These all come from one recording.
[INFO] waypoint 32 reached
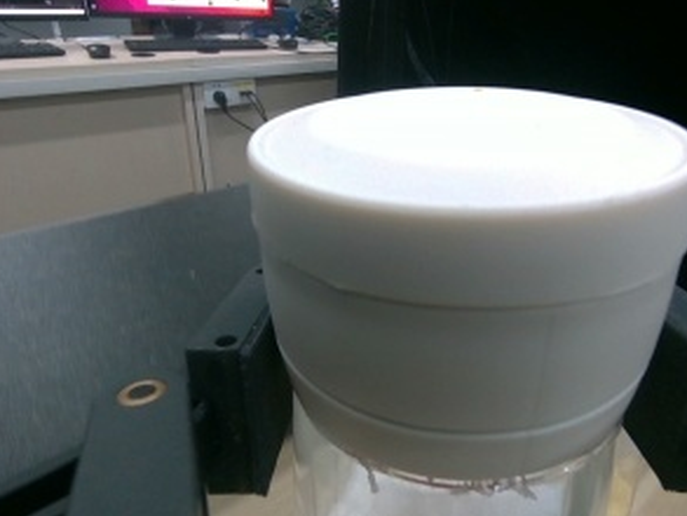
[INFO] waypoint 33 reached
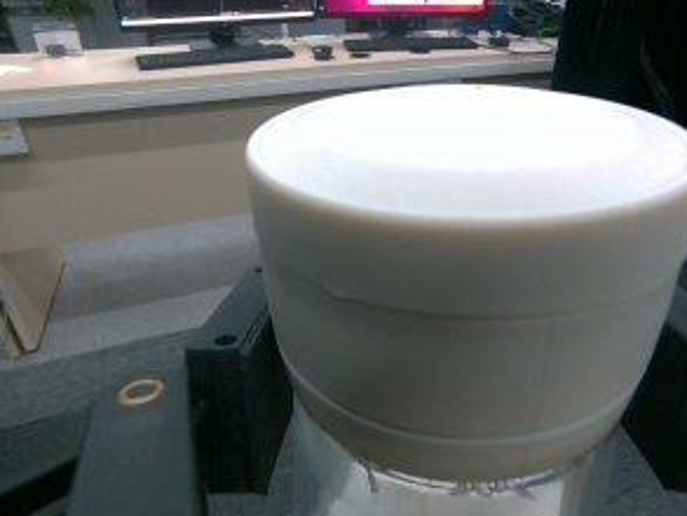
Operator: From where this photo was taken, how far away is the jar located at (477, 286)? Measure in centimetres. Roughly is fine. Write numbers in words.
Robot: four centimetres
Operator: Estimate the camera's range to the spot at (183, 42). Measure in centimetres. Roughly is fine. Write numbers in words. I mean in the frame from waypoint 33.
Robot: one hundred sixty-six centimetres
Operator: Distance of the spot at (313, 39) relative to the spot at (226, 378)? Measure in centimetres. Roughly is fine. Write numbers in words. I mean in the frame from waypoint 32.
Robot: two hundred three centimetres
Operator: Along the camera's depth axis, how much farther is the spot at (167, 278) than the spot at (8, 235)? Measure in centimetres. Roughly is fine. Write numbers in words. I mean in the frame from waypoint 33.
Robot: forty-seven centimetres
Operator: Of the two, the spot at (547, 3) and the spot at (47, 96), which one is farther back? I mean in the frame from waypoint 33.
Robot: the spot at (547, 3)
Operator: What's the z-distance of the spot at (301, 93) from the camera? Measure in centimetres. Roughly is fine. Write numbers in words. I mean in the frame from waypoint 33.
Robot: one hundred thirty-nine centimetres
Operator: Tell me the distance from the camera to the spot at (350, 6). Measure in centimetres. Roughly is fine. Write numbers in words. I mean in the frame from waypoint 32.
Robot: one hundred thirty-four centimetres
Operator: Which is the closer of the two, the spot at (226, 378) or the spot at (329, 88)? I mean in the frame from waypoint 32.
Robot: the spot at (226, 378)
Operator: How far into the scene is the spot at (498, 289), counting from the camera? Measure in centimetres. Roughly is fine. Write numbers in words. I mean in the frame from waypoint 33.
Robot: four centimetres
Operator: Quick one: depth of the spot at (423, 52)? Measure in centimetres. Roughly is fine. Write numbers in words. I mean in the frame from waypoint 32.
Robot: one hundred thirty-eight centimetres
